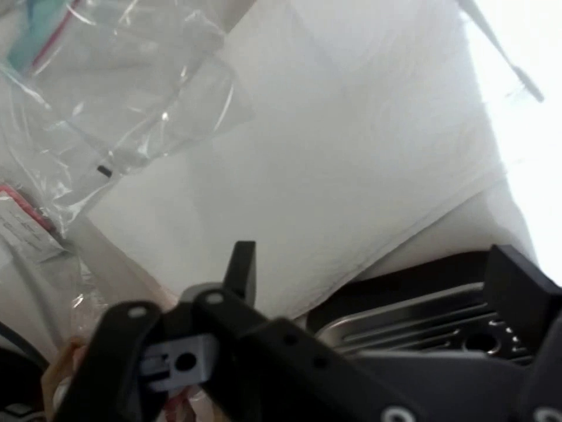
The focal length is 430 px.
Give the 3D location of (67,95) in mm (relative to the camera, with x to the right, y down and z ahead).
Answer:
(-141, -76, 288)

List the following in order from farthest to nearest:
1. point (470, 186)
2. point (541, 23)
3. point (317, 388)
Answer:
point (470, 186), point (541, 23), point (317, 388)

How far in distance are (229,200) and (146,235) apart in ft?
0.257

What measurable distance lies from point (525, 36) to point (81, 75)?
26.7 centimetres

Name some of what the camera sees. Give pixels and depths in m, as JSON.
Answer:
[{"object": "white paper sheet", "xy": [322, 146], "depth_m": 0.285}, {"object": "drip tray", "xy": [421, 315], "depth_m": 0.307}]

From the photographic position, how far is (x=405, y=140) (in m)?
0.275

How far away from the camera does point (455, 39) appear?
241 millimetres

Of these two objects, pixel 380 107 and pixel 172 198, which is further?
pixel 172 198

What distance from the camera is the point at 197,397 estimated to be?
14.15 inches

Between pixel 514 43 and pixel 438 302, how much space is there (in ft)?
0.557

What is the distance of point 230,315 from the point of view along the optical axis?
4.23 inches

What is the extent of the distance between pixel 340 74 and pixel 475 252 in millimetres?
164

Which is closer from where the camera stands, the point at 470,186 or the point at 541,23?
the point at 541,23

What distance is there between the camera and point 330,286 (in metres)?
0.342

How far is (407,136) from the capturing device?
0.274 metres

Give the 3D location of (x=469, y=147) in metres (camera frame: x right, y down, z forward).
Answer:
(0.121, -0.041, 0.273)

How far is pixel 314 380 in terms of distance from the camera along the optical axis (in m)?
0.079

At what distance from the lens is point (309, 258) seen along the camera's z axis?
0.330m
